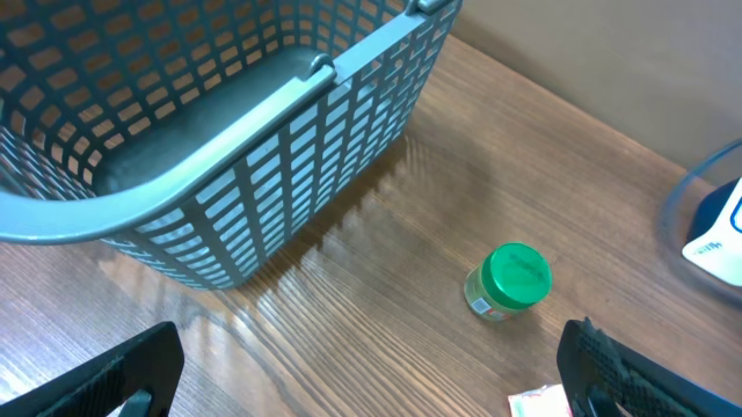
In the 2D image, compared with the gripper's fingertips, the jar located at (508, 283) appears higher.
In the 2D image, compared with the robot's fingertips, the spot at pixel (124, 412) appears lower.
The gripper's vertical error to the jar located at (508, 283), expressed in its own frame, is 15.9 cm down.
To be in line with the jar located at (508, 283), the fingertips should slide 13.6 cm to the right.
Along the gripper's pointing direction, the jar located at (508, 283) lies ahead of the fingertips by 23.3 cm.
